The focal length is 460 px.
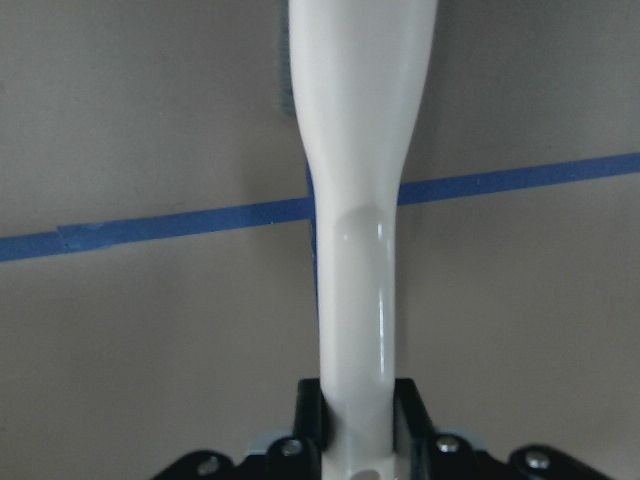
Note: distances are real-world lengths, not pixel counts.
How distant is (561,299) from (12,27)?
263 mm

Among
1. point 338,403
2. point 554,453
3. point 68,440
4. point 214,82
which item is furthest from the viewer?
point 68,440

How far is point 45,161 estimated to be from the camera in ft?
0.545

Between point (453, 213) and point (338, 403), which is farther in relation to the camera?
point (453, 213)

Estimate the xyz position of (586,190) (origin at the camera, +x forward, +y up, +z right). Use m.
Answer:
(0.217, 0.022, 0.123)

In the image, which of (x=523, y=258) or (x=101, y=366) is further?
(x=523, y=258)

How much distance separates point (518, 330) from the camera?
0.803 ft

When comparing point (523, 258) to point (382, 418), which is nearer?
point (382, 418)

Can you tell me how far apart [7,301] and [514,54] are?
22.5cm

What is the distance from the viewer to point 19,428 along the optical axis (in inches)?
8.24

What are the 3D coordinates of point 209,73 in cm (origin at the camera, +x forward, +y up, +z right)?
(16.5, 5.8, -4.2)

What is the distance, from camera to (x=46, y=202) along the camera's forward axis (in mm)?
172

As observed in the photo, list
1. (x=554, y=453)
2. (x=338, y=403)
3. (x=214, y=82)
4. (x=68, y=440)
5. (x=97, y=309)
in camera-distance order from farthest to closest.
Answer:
1. (x=68, y=440)
2. (x=97, y=309)
3. (x=214, y=82)
4. (x=338, y=403)
5. (x=554, y=453)

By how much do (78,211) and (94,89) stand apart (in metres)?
0.046

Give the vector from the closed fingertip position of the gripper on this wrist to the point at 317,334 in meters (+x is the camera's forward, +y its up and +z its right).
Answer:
(0.061, 0.013, -0.015)

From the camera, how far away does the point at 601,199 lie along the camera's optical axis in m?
0.221

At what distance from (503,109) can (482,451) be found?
0.450 ft

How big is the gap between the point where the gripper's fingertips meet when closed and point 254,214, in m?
0.085

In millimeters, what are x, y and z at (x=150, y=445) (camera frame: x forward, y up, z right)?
(228, -103, -87)

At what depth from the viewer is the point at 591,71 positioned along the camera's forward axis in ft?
0.634

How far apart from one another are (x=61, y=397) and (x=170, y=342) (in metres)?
0.056

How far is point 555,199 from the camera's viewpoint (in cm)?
21.6

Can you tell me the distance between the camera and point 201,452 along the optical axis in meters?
0.106

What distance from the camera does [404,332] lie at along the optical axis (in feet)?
0.755

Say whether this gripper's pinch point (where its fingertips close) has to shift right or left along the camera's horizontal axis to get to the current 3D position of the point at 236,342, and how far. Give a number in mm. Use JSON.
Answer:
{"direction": "left", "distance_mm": 52}

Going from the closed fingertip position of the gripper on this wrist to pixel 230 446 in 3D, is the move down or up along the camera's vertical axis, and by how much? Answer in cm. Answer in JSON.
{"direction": "down", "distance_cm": 4.8}

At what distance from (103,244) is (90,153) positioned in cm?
3.6
